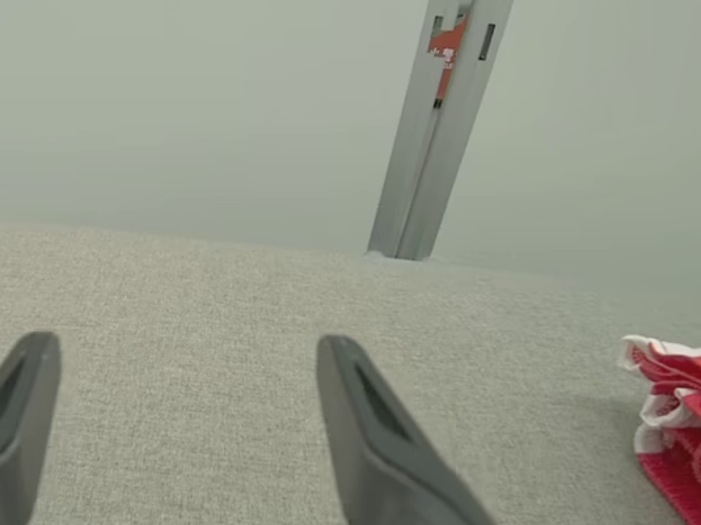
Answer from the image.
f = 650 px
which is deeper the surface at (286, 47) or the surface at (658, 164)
The surface at (658, 164).

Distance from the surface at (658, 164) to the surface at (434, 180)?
23.3 cm.

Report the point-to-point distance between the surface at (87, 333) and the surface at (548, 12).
58.7 cm.

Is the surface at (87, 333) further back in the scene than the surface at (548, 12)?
No.

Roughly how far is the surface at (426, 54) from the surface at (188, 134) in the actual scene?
25.8 cm.

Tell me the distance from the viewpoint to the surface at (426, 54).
71.8 cm.

